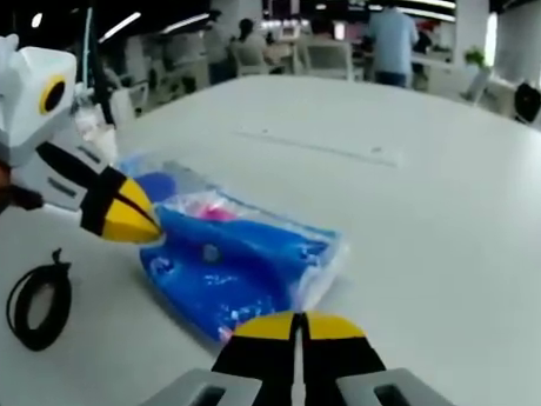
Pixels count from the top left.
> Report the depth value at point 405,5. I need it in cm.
324.4
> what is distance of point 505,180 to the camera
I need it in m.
0.257
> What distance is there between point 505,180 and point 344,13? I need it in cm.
322.7
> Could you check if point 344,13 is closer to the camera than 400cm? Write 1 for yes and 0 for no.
1
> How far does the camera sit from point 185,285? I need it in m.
0.160
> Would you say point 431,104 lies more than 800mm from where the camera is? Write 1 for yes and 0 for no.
0
